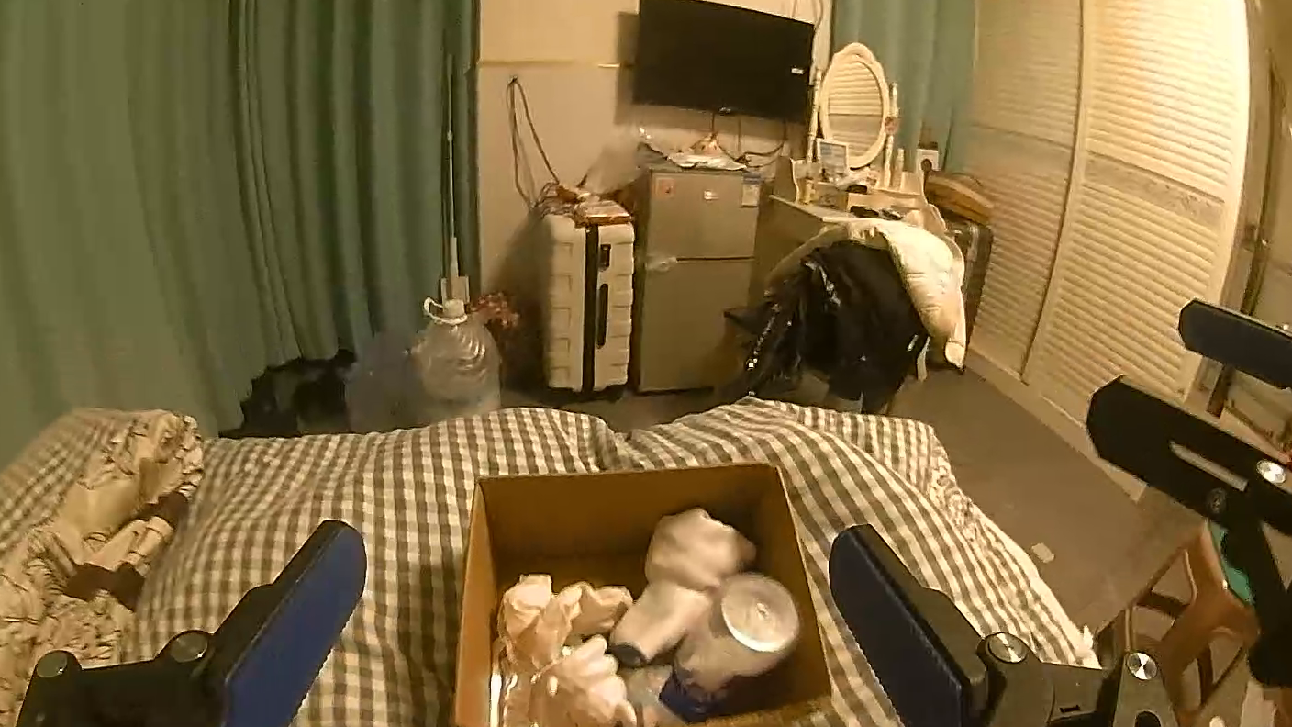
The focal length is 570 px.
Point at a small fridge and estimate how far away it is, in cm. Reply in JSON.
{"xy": [696, 217], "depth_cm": 181.4}
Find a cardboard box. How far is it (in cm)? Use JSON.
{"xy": [589, 523], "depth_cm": 42.6}
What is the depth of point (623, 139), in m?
1.998
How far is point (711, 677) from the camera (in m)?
0.330
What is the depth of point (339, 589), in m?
0.096
